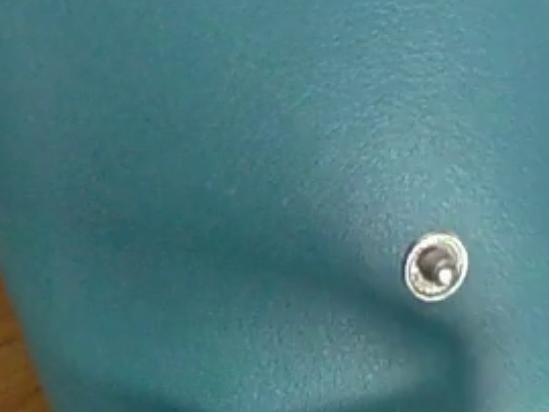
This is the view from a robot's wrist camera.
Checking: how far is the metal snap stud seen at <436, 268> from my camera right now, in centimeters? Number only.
9.7
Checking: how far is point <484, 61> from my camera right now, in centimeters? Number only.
9.3
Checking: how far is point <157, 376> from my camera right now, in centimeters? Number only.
9.3
